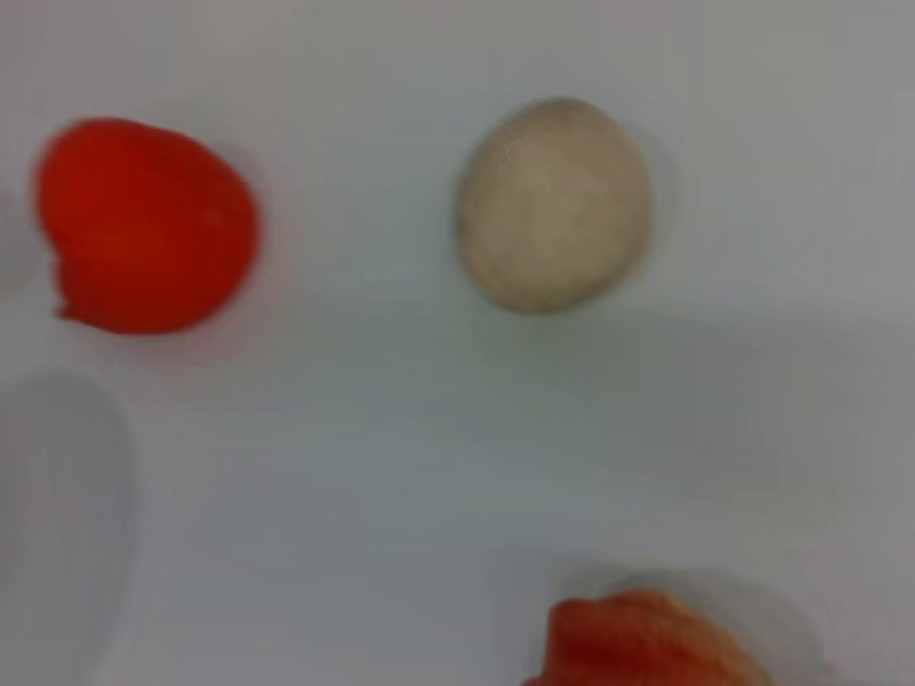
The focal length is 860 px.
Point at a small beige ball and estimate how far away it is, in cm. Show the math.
Pixel: (554, 199)
Edge pixels: (471, 275), (631, 141)
Apparent span = sqrt((631 - 471)**2 + (275 - 141)**2) = 209 px
True span ~ 5.7 cm
Depth = focal length * true span / apparent span = 860 * 5.7 / 209 = 23.5 cm
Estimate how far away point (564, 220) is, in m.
0.230
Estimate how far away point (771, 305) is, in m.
0.235
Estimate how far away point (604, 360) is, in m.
0.251
